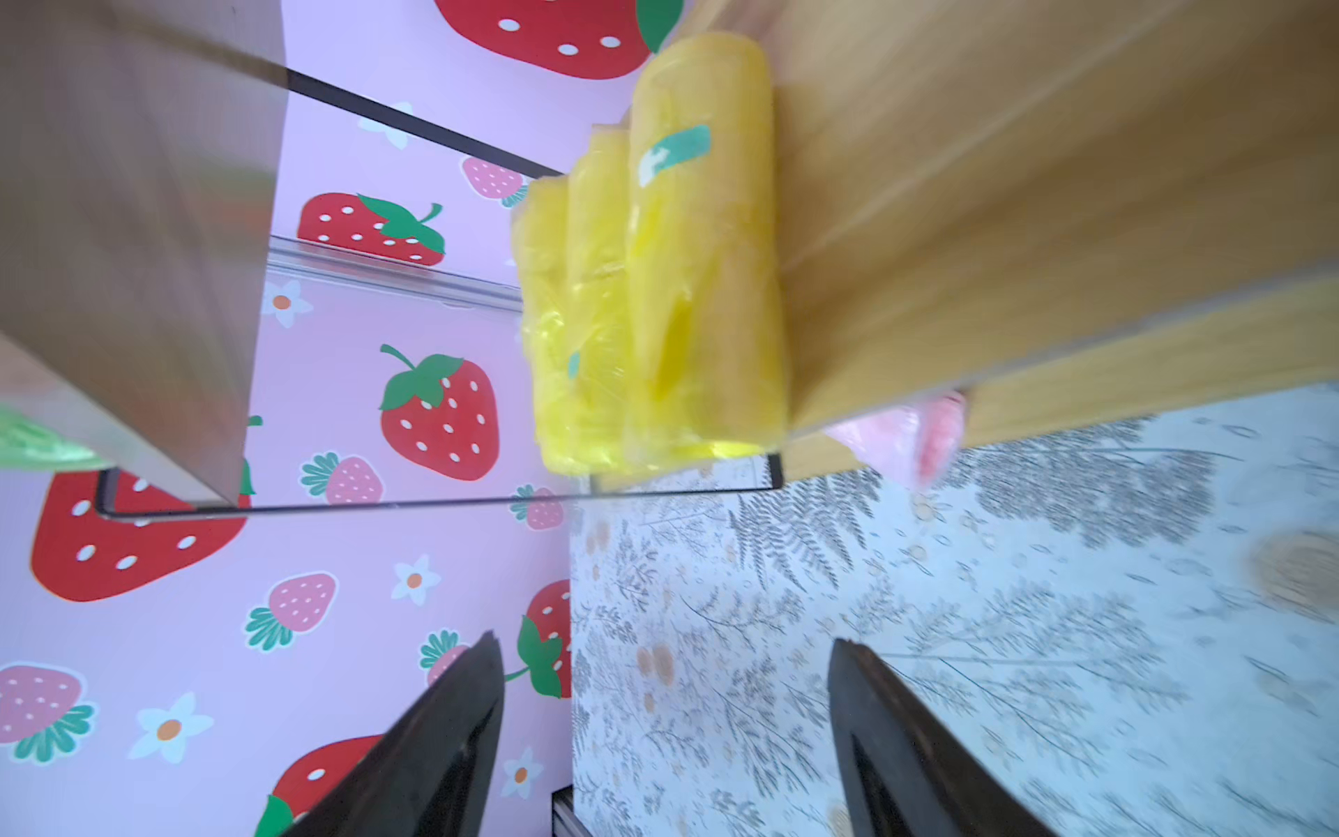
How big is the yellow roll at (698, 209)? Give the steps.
True size ≈ 13.3 cm
Edges: (689, 38), (711, 457)
Apparent size = sqrt((711 - 689)^2 + (457 - 38)^2) = 420 px
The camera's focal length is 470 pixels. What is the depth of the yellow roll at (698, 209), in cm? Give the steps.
Depth = focal length * true size / apparent size = 470 * 13.3 / 420 = 14.9 cm
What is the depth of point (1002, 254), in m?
0.115
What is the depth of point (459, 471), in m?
0.716
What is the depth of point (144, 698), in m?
0.500
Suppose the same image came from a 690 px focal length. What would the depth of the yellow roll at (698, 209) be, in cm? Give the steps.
Depth = focal length * true size / apparent size = 690 * 13.3 / 420 = 21.9 cm
